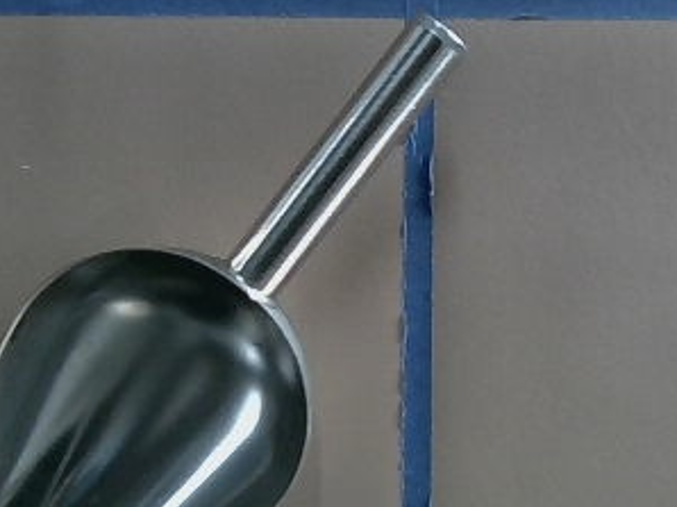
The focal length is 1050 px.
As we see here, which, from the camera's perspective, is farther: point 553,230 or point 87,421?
point 553,230

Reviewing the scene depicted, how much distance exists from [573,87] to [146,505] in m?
0.198

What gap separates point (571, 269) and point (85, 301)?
0.161 metres

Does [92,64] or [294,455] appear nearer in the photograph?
[294,455]

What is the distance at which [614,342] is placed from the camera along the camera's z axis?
35.5cm

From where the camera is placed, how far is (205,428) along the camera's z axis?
329mm

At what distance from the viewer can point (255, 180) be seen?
1.186 feet

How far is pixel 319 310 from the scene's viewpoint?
0.359m

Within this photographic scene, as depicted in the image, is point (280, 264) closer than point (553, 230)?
Yes

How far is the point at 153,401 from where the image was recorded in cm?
32.9

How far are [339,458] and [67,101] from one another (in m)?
0.154

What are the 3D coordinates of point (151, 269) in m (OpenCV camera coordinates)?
(-0.057, 0.005, 0.323)

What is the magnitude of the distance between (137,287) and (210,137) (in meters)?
0.065

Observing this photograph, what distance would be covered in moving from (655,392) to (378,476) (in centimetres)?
9.9

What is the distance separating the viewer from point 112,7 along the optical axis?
1.199 ft

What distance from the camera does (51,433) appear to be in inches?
13.06

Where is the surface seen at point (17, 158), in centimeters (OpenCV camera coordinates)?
(-11.0, -3.2, 36.5)

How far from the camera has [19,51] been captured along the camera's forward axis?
36.6cm

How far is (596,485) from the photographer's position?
354mm

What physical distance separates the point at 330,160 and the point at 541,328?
0.330ft

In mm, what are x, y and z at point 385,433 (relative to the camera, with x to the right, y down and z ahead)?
(16, 62, 357)
